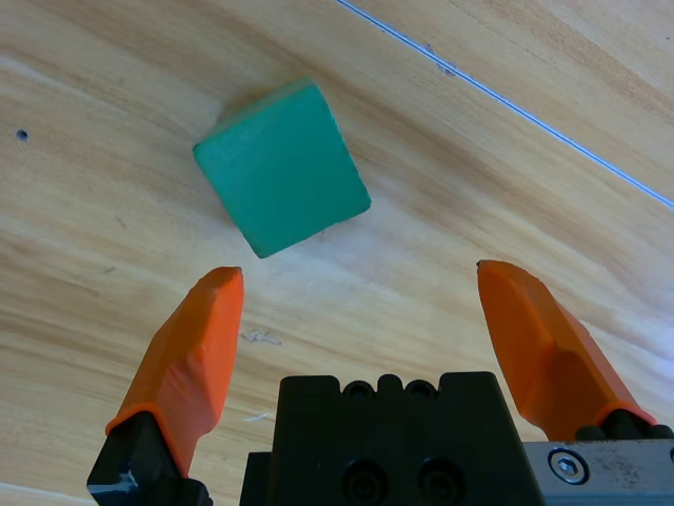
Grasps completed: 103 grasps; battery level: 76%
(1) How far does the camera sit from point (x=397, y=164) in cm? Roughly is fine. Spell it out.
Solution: Seventeen centimetres
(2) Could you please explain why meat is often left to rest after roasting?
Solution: Resting helps the meat hold on to its juices when it is carved.
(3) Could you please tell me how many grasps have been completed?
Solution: 103 grasps
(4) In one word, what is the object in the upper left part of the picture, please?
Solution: Cube
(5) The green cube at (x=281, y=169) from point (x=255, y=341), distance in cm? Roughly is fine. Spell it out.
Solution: Ten centimetres
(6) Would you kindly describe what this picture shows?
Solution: A gripper with two orange-tipped fingers is held over a light wooden surface with a green block and a thin blue line on it.
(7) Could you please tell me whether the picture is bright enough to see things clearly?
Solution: Yes, the scene is well lit and easy to make out.
